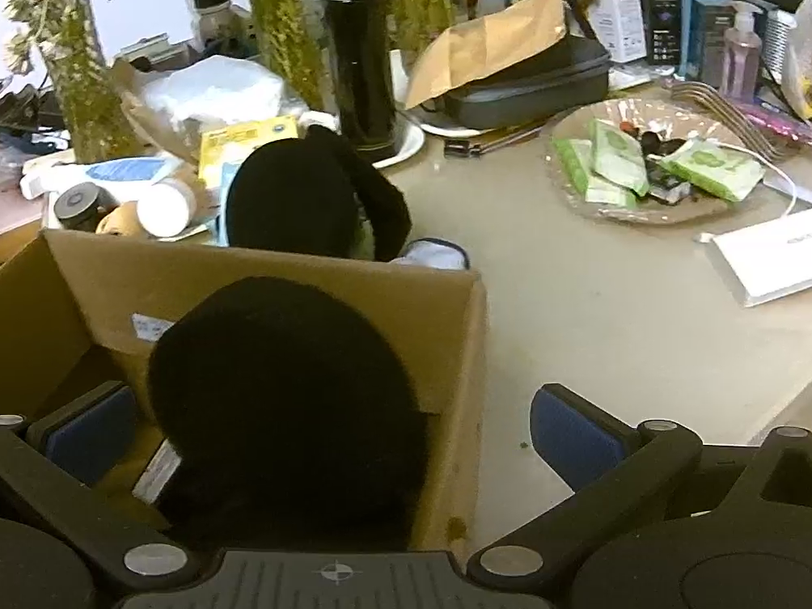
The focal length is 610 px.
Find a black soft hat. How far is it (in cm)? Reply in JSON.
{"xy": [301, 196], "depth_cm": 43.2}
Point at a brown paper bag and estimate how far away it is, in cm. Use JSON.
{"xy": [494, 43], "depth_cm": 62.5}
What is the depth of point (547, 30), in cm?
56.6
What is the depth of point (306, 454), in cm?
26.8
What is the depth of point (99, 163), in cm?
67.6
